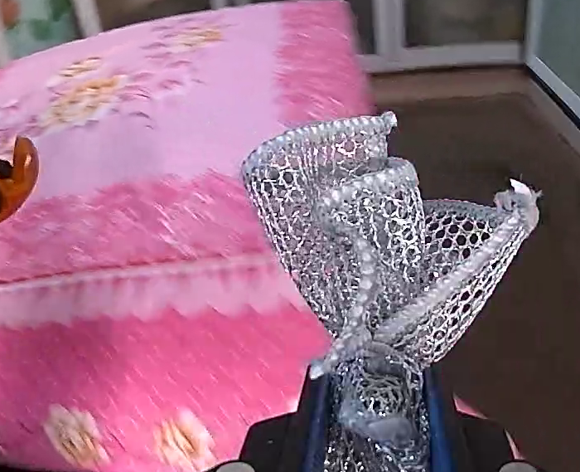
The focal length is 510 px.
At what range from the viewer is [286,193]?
125mm

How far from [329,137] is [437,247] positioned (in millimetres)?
46

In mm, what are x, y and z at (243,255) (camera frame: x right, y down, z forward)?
(-35, 15, 384)

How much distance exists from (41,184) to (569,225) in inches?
42.94

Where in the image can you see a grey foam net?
[378, 238]

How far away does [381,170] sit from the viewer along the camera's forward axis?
0.120 metres

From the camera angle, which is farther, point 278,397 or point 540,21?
point 540,21

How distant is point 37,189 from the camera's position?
20.11 inches

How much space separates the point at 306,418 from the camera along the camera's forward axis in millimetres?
98

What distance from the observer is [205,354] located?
0.328 metres

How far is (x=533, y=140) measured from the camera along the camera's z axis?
134.7 centimetres

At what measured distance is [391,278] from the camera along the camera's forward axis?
115mm

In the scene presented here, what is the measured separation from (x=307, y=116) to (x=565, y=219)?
862 mm

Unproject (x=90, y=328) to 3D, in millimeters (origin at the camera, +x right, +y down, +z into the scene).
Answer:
(-148, 66, 349)

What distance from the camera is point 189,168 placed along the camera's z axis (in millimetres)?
489

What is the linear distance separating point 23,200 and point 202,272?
0.171 meters

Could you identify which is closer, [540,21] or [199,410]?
[199,410]
